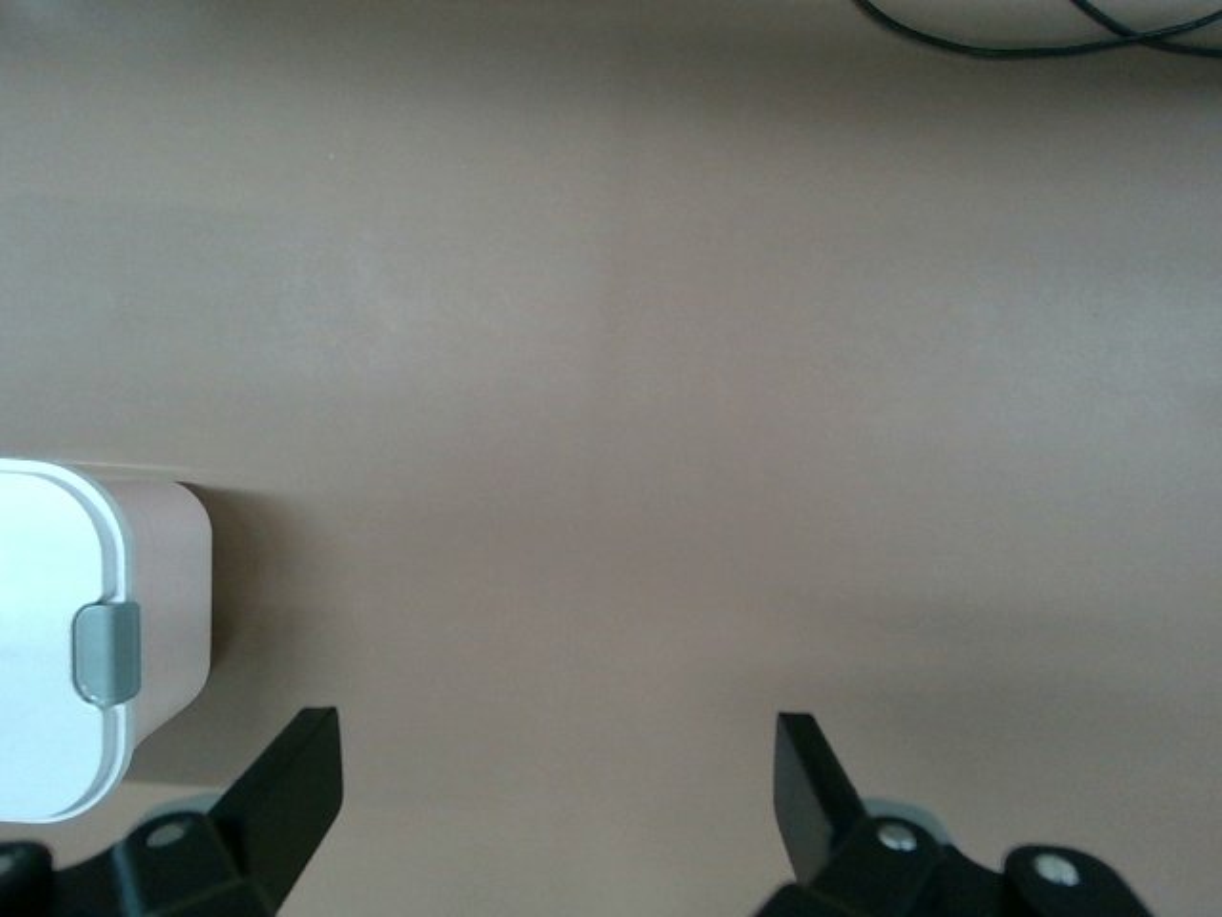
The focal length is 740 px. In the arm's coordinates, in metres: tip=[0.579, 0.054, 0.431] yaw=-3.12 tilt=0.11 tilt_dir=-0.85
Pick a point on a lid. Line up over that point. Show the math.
Lid: pixel (69, 616)
Going straight down, the gripper lands at: (634, 517)
Error right in the picture ≈ -0.347 m
Error up in the picture ≈ -0.041 m
Picture right, in the arm's axes = (cos(yaw), sin(yaw)) = (cos(-3.12), sin(-3.12)) = (-1.000, -0.022)
Picture up, in the arm's axes = (-sin(yaw), cos(yaw)) = (0.022, -1.000)
Move = error right · picture right + error up · picture up = -0.347 · (-1.000, -0.022) + (-0.041) · (0.022, -1.000) = (0.346, 0.049) m
New position = tip + move = (0.579, 0.054) + (0.346, 0.049) = (0.925, 0.103) m
Distance to move = √(0.346² + 0.049²) = 0.349 m
Lined up before moving (within 0.02 m)? 0.349 ≥ 0.02, so no
